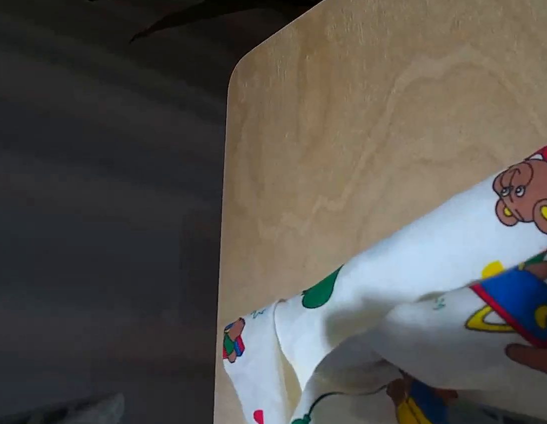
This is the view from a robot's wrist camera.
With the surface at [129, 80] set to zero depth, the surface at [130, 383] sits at -0.134m.
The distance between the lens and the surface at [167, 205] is 0.875m.
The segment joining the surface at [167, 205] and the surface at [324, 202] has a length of 0.671m.
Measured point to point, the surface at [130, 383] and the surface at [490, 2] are 0.731m apart.
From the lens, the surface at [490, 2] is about 0.196m away.
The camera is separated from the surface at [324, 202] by 0.240m.
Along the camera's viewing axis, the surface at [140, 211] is 0.836m out.
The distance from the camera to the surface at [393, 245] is 0.175m.
